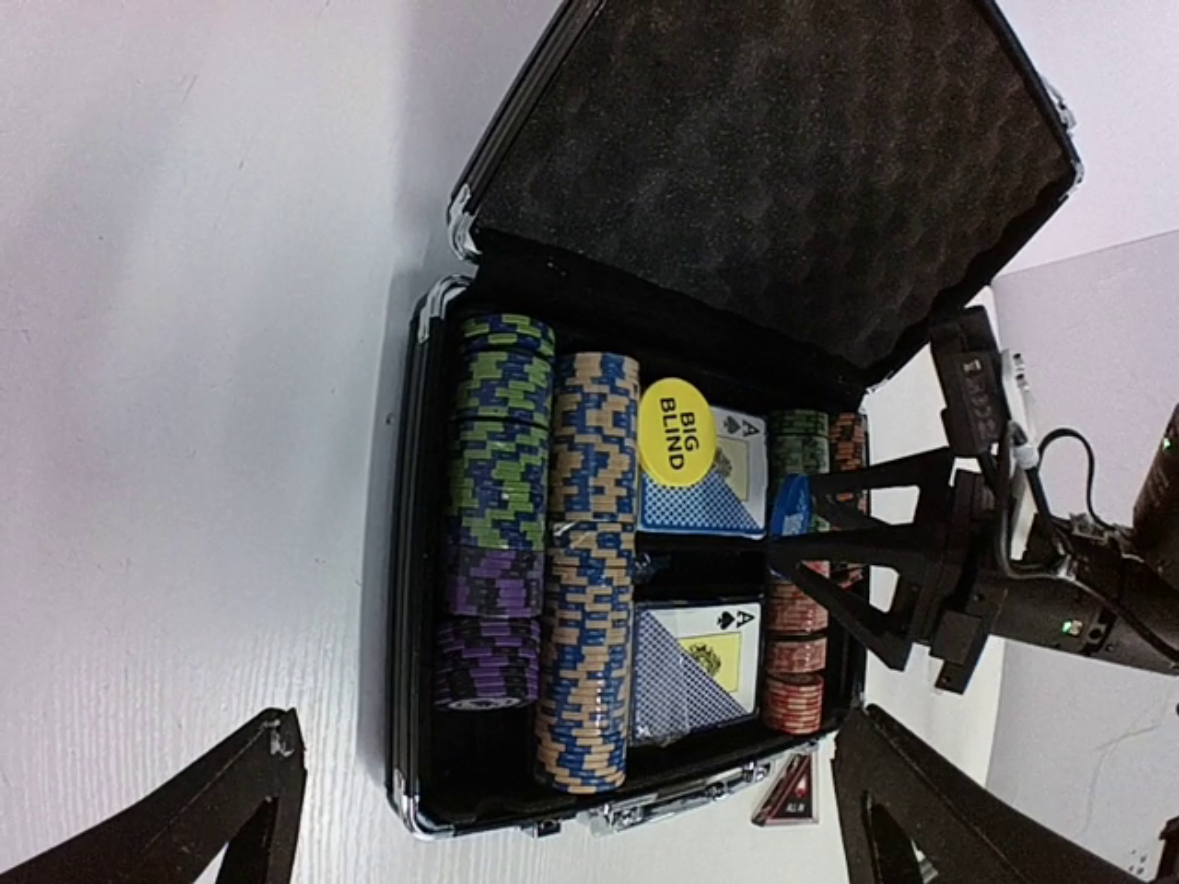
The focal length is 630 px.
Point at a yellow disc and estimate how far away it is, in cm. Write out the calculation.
Position in the image: (677, 431)
Edges: (677, 380), (677, 485)
Size in pixels = 485 - 380 = 105 px
Actual size: about 4.8 cm
Distance from the camera = focal length * actual size / size in pixels = 630 * 4.8 / 105 = 28.8 cm
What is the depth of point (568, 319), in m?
0.25
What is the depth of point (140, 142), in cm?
19.0
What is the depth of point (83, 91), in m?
0.17
